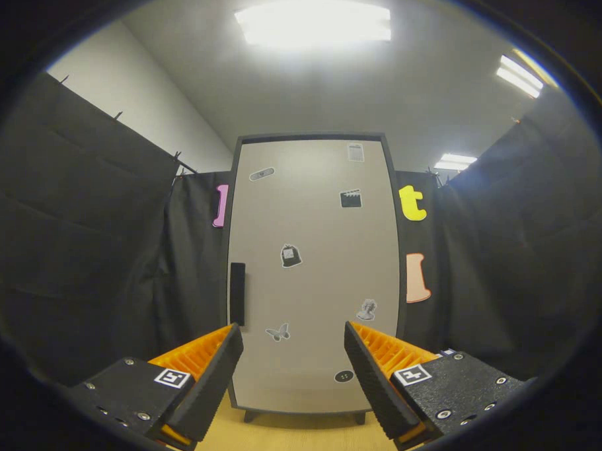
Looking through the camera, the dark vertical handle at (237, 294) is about 0.368 m away.
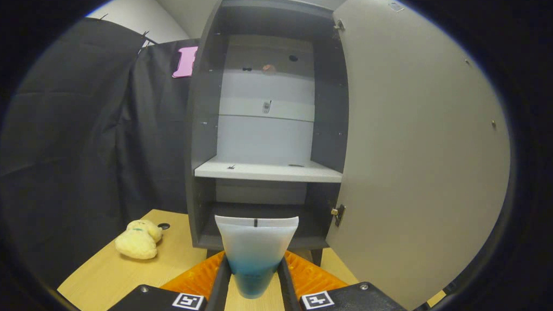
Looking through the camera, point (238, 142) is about 0.610 m away.
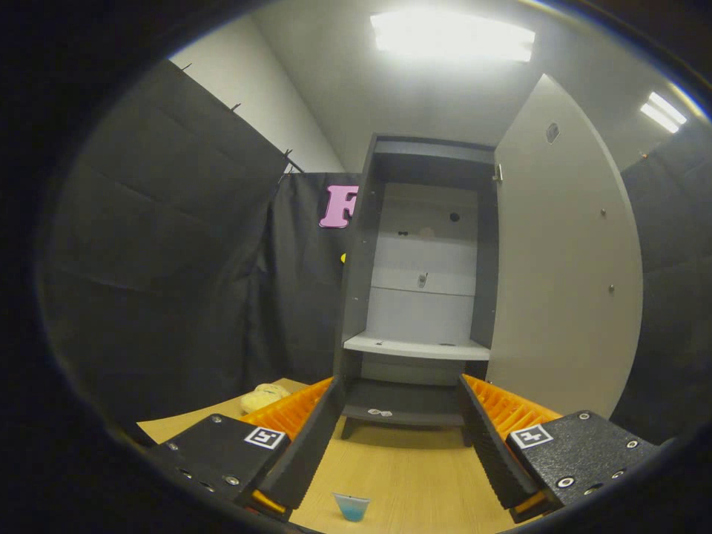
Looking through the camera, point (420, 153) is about 0.586 m away.
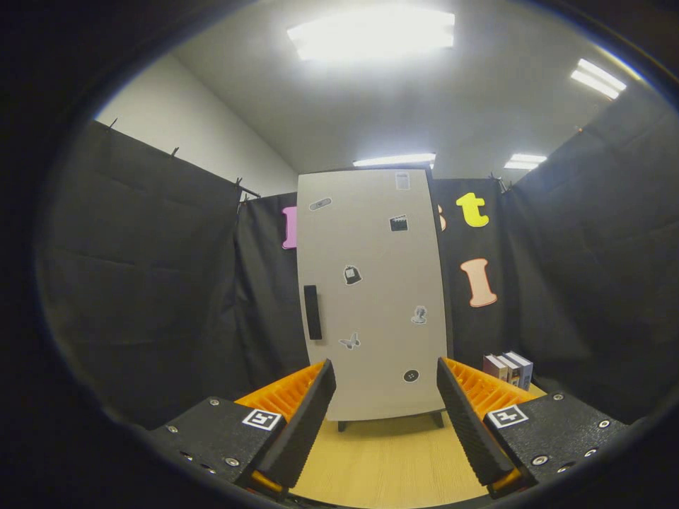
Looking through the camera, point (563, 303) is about 0.672 m away.
